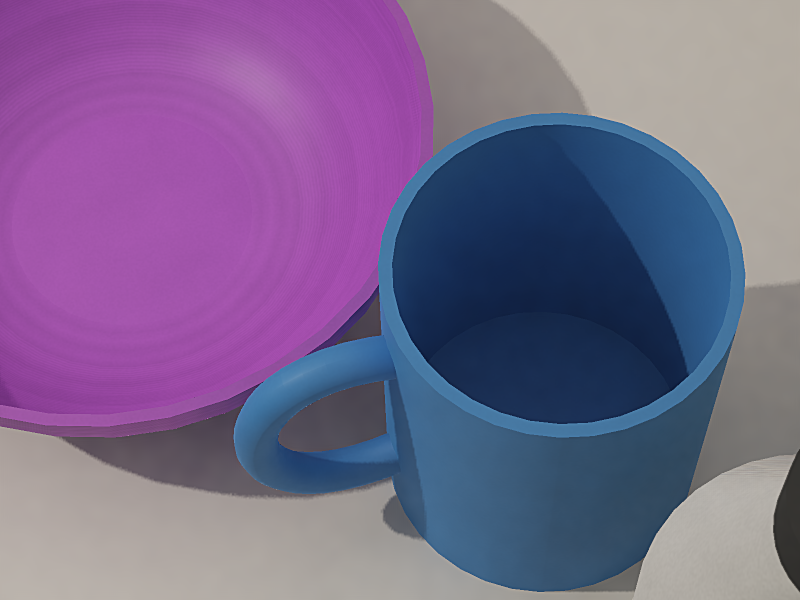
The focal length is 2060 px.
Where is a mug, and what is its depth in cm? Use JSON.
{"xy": [538, 327], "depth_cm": 53.1}
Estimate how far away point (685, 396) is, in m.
0.42
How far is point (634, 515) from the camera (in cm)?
47.0
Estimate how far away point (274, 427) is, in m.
0.45
